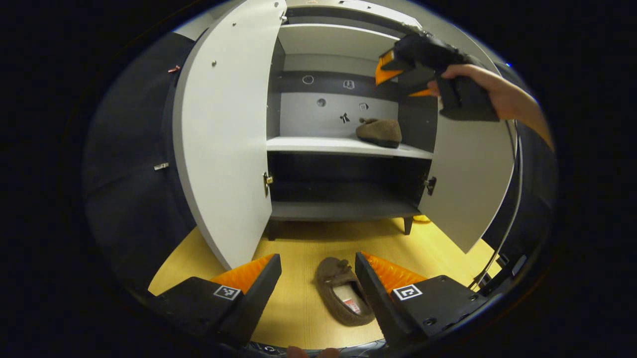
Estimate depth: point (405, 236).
475 mm

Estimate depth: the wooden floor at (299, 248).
436 mm

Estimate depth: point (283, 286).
301 mm

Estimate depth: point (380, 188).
604 mm

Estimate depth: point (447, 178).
314 mm

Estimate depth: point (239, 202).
228 mm

